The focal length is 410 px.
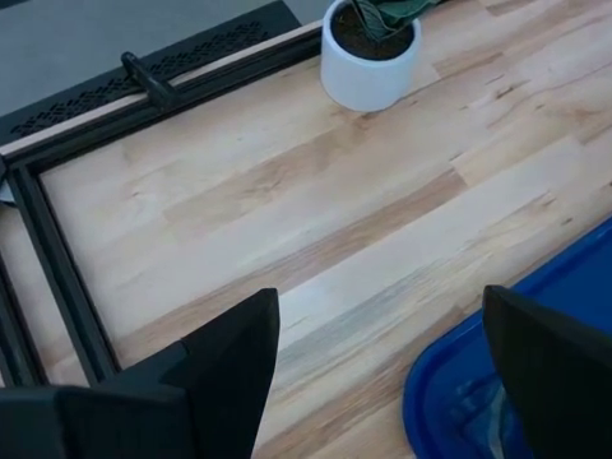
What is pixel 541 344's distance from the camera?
0.08m

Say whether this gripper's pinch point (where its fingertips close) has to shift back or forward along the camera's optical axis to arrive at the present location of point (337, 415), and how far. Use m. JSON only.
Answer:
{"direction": "forward", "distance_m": 0.246}

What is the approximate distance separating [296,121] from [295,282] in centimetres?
17.8

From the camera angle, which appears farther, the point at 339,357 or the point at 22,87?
the point at 22,87

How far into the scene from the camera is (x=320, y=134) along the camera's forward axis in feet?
1.47

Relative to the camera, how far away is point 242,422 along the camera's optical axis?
0.08 metres

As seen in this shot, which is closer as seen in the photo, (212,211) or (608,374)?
(608,374)

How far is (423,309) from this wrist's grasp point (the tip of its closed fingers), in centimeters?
29.6

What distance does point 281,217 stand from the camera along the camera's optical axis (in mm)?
416

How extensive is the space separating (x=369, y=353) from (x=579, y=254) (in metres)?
0.23

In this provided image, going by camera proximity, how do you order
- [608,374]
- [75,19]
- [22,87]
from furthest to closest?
[75,19] > [22,87] > [608,374]

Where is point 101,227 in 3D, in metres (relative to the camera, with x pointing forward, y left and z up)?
(0.414, 0.196, 0.002)

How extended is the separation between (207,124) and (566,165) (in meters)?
0.40

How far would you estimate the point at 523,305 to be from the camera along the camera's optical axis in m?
0.09

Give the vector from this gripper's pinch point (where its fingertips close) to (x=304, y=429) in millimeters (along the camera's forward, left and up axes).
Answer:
(243, 21, -150)

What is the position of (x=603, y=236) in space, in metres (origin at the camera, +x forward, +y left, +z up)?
(0.389, -0.301, -0.007)

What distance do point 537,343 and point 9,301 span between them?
16.90 inches

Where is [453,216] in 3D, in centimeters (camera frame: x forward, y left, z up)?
(41.6, -15.2, 1.4)

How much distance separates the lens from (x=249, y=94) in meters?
0.46

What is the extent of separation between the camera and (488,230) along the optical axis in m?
0.41

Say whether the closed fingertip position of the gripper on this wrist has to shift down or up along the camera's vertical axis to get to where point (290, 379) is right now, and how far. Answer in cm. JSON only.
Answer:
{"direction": "down", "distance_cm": 11.2}

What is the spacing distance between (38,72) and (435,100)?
151.4 centimetres

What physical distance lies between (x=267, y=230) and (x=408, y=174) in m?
0.16

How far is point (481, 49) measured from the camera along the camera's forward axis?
1.608 ft

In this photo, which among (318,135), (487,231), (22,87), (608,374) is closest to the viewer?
(608,374)

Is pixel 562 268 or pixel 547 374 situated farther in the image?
pixel 562 268

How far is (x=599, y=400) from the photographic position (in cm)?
6.0
